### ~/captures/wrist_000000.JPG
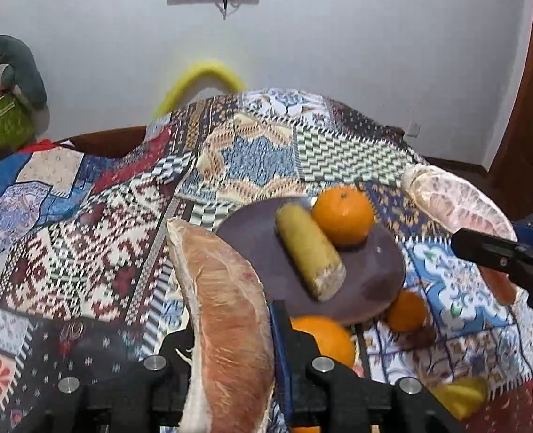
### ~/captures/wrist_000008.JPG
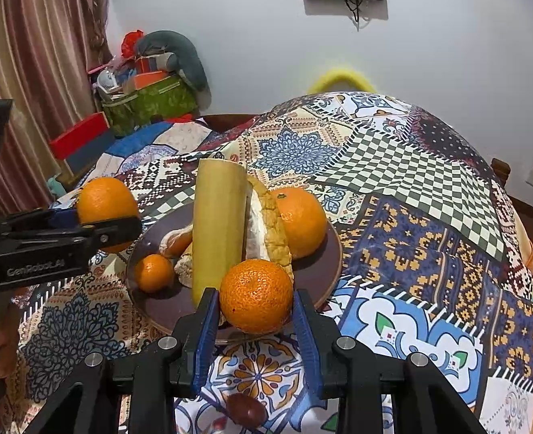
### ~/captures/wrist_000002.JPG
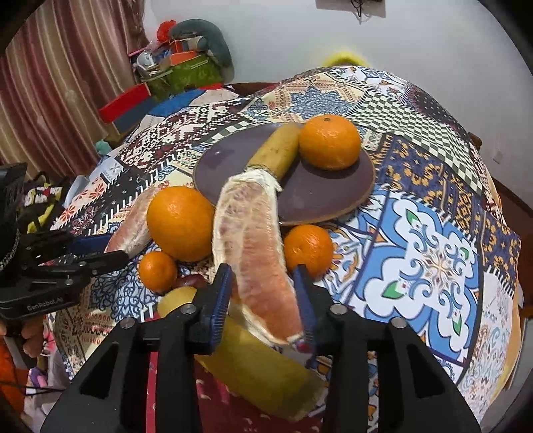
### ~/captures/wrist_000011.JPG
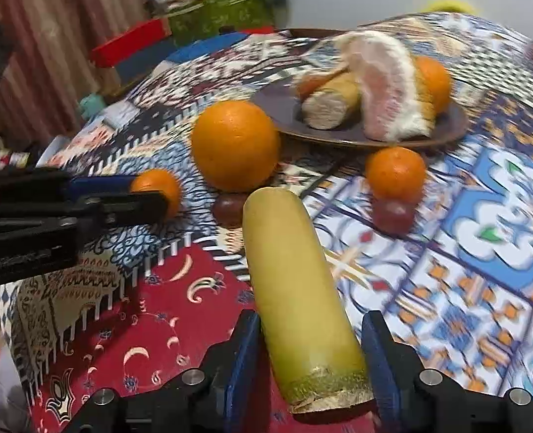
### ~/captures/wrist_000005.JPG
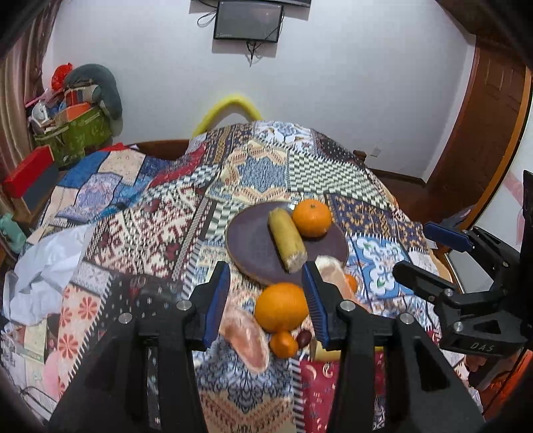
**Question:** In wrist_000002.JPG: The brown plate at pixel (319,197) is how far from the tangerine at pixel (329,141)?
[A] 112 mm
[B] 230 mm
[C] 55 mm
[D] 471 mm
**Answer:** C

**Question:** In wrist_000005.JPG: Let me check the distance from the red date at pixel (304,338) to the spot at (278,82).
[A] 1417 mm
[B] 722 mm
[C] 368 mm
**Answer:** A

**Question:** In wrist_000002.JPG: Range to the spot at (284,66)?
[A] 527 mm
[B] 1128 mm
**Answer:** B

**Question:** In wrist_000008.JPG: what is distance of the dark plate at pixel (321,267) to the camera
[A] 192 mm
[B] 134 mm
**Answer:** A

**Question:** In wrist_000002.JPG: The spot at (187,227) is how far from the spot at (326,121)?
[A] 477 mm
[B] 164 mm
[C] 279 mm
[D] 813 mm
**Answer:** B

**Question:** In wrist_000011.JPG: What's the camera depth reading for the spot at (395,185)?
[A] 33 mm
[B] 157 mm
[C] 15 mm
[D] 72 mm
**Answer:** B

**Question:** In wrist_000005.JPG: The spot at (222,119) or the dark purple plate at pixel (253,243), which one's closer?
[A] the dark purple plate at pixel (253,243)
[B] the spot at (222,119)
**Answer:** A

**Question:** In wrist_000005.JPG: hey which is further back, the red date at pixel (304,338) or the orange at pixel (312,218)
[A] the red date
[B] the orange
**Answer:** B

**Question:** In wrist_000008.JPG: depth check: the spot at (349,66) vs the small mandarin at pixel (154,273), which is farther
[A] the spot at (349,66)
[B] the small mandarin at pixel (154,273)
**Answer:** A

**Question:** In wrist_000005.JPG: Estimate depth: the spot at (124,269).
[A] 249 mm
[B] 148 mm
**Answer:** A

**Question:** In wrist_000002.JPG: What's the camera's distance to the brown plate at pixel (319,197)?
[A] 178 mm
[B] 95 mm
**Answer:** A

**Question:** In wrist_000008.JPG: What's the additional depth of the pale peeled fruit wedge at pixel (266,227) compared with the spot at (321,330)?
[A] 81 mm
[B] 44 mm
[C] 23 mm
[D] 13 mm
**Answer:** A

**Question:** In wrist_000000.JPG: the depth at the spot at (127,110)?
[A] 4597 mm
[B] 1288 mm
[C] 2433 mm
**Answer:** B

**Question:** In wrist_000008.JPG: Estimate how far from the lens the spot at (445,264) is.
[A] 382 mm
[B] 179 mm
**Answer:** B

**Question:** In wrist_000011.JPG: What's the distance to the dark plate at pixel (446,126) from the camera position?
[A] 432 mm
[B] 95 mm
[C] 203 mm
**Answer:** C

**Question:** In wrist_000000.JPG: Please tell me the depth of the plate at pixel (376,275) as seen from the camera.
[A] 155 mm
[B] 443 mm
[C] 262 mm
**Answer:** C

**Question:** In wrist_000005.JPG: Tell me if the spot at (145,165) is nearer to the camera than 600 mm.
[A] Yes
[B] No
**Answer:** B

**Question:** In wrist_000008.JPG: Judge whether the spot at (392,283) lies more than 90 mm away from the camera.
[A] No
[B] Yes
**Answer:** B

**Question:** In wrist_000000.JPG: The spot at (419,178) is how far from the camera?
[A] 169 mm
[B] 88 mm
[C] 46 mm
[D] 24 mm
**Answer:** A

